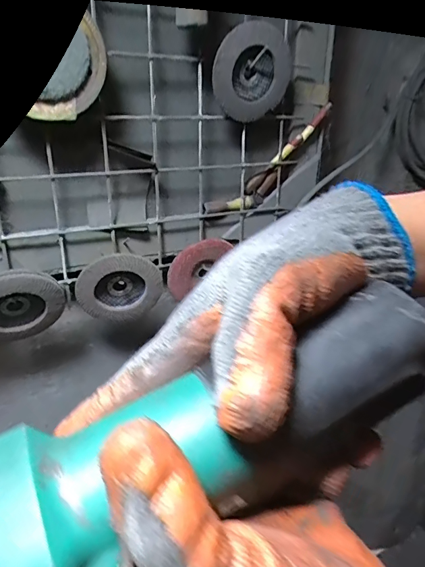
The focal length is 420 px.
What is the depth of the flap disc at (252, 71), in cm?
45.6
